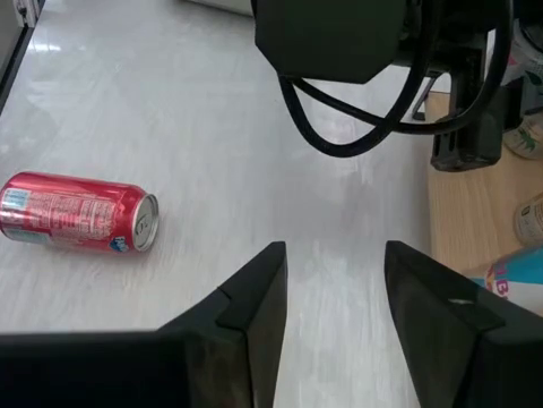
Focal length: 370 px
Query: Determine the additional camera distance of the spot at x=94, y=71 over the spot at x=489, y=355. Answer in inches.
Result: 16.0 inches
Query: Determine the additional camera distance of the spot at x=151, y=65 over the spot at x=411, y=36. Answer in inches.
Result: 10.9 inches
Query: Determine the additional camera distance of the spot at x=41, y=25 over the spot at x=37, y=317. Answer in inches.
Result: 5.2 inches
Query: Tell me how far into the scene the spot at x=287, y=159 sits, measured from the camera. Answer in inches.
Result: 16.5 inches
